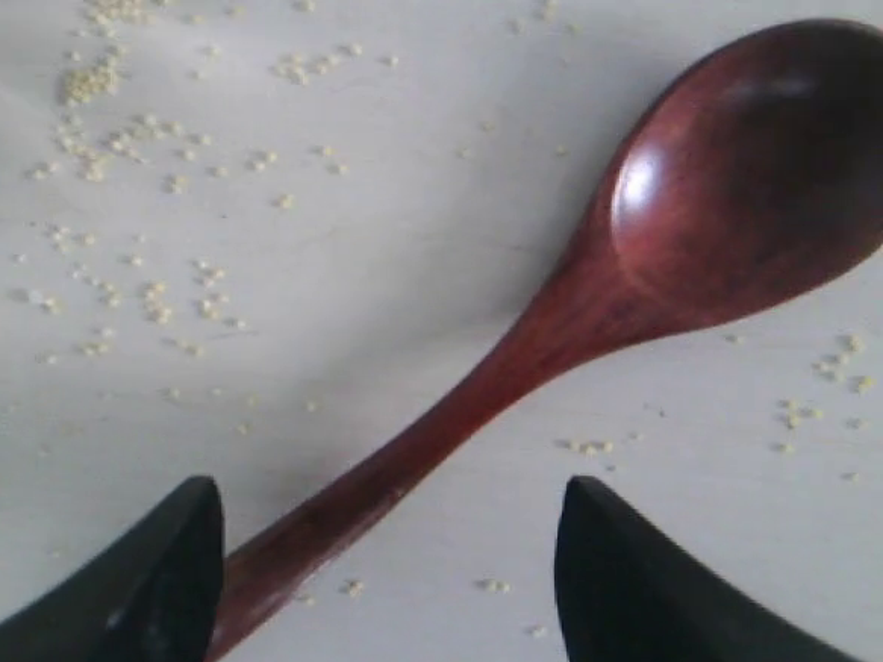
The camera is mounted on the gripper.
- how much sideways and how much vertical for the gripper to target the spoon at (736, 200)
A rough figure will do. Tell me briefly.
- You'd go 2 inches right and 2 inches up.
